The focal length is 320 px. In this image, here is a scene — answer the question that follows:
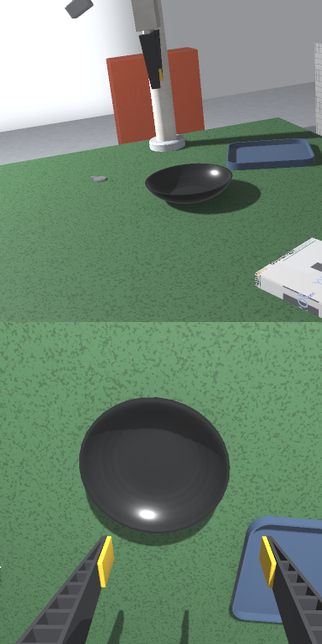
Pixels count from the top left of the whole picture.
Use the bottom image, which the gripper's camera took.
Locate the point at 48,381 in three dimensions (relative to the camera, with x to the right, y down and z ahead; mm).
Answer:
(-117, -106, 344)

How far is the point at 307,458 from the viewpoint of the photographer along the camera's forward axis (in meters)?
0.36

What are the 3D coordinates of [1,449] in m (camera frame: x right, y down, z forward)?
(-0.185, -0.039, 0.386)

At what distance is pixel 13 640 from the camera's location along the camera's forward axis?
55.4cm

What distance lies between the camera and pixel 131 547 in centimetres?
44.1

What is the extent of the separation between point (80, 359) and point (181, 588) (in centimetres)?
33.2

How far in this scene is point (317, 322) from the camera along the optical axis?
0.970ft

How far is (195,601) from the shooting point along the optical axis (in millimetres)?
481

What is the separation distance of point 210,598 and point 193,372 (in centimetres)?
32.5

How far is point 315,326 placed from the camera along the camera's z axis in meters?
0.30

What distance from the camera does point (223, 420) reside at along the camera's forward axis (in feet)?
1.14

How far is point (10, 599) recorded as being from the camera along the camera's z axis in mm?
507

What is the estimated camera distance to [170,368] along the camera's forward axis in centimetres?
32.7

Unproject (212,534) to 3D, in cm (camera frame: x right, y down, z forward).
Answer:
(6.9, 6.9, 42.1)
